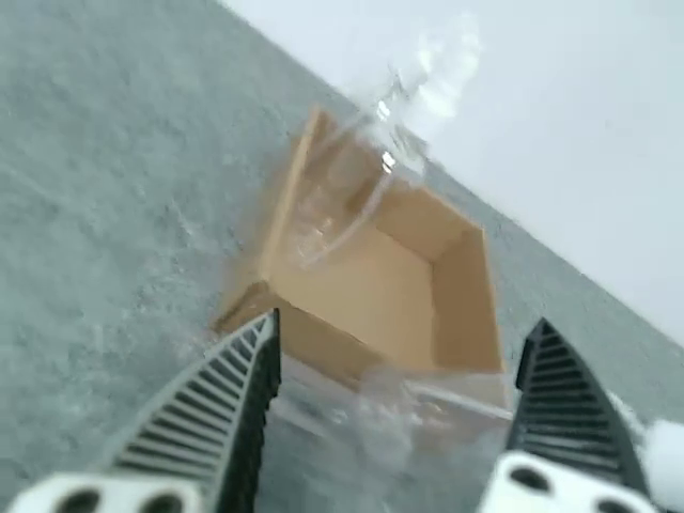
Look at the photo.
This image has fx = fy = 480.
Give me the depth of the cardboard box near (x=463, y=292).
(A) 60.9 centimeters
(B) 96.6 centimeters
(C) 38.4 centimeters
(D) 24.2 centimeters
(C) 38.4 centimeters
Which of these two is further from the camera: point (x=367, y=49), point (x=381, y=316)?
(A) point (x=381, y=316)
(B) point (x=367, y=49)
(B) point (x=367, y=49)
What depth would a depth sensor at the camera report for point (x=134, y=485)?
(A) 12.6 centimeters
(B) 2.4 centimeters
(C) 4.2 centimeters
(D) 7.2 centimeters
(D) 7.2 centimeters
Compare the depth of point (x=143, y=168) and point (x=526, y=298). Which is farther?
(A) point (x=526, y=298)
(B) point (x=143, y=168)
(A) point (x=526, y=298)
